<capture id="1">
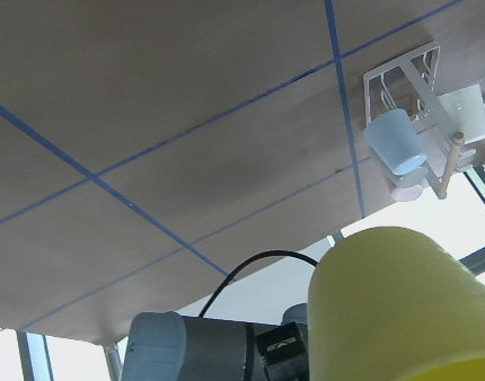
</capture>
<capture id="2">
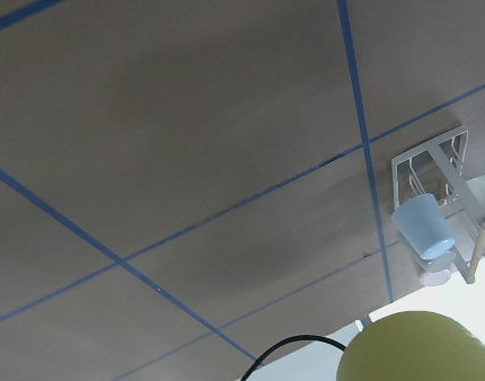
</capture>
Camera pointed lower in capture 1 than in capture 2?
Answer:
yes
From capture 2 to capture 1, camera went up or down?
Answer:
down
